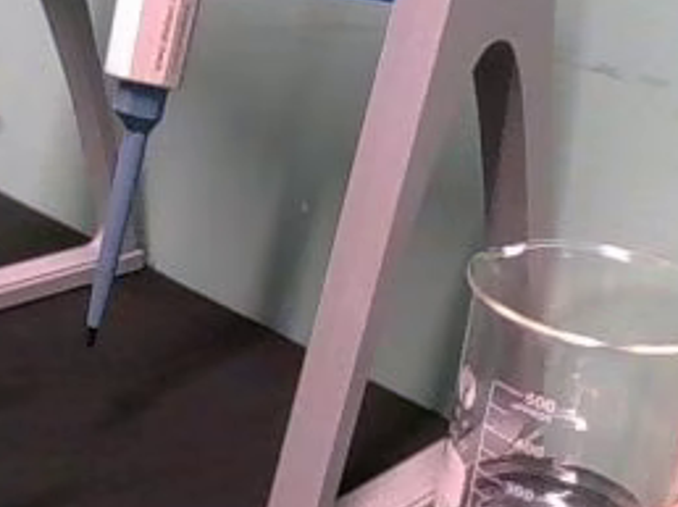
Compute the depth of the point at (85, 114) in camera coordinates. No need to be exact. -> 0.59 m
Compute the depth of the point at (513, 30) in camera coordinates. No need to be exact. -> 0.36 m
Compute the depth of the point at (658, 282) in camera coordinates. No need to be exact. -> 0.39 m
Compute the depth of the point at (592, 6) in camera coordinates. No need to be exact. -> 0.42 m
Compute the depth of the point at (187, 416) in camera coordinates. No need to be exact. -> 0.48 m
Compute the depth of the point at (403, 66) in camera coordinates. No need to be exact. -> 0.34 m
